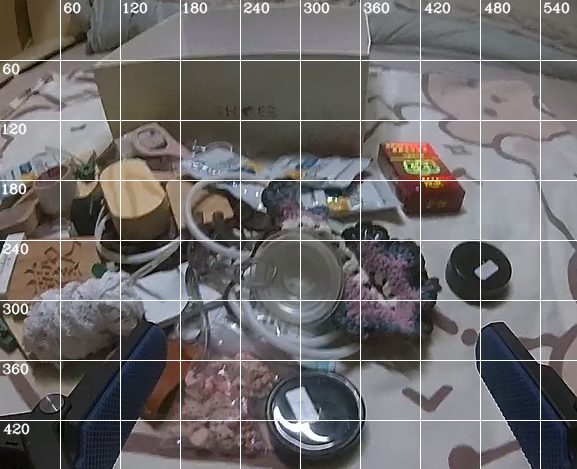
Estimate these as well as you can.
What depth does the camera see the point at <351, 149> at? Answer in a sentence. The point at <351, 149> has a depth from the camera of 0.371 m.
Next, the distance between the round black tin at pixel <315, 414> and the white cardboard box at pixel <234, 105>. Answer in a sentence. The straight-line distance between the round black tin at pixel <315, 414> and the white cardboard box at pixel <234, 105> is 0.298 m.
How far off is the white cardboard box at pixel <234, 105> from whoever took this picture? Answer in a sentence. The depth of the white cardboard box at pixel <234, 105> is 0.354 m.
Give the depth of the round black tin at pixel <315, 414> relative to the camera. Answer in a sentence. The round black tin at pixel <315, 414> appears at a camera distance of 0.160 m.
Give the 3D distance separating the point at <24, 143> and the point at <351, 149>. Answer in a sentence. The point at <24, 143> and the point at <351, 149> are 0.460 m apart.
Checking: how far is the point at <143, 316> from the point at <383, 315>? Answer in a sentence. Measured point to point, the point at <143, 316> and the point at <383, 315> are 0.140 m apart.
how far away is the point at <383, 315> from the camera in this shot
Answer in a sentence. The range from the camera to the point at <383, 315> is 0.198 m.
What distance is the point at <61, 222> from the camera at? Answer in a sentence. The point at <61, 222> is at a depth of 0.293 m.
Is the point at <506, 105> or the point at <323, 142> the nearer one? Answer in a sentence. Comparing the point at <506, 105> and the point at <323, 142>, the smaller distance from the camera belongs to the point at <323, 142>.
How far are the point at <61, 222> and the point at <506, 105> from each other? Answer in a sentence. The actual distance between the point at <61, 222> and the point at <506, 105> is close to 0.626 m.
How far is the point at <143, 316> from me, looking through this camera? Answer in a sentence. Seen from the camera, the point at <143, 316> lies at a depth of 0.203 m.
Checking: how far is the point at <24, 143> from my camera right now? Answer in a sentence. From the lens, the point at <24, 143> is about 0.421 m away.
